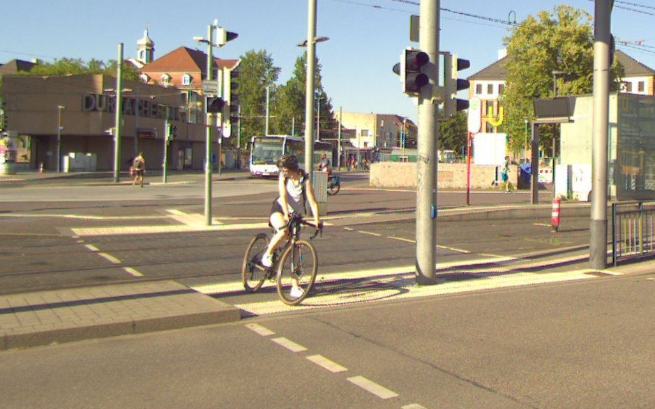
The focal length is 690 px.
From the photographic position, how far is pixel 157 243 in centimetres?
1300

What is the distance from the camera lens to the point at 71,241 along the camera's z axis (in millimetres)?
13421

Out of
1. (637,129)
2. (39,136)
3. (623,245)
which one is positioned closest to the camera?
(623,245)

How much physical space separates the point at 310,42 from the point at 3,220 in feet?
28.8

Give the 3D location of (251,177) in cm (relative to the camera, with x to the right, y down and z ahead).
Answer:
(-447, -162, 4237)

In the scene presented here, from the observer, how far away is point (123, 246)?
12.6m

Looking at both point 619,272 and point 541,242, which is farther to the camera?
point 541,242

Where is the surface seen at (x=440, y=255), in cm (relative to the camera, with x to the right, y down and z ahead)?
(192, 82, 1157)

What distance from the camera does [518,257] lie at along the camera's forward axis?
36.6 feet

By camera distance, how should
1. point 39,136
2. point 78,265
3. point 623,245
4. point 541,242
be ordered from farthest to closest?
point 39,136, point 541,242, point 623,245, point 78,265

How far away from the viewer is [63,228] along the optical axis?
589 inches

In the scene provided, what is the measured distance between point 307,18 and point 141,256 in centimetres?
999

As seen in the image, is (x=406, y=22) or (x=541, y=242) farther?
(x=541, y=242)

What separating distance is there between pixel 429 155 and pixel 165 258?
4799 millimetres

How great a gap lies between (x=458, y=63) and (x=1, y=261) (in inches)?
291

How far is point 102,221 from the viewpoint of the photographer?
16.2 metres

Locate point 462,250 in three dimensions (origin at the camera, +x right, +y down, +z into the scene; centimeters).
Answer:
(246, 80, 1232)

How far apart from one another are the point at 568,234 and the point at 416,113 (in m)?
7.61

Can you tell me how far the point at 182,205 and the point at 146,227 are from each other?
13.6 ft

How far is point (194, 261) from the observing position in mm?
11099

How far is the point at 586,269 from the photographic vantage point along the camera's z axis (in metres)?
9.75

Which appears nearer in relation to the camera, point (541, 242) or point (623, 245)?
point (623, 245)

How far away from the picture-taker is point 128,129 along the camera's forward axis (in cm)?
6130
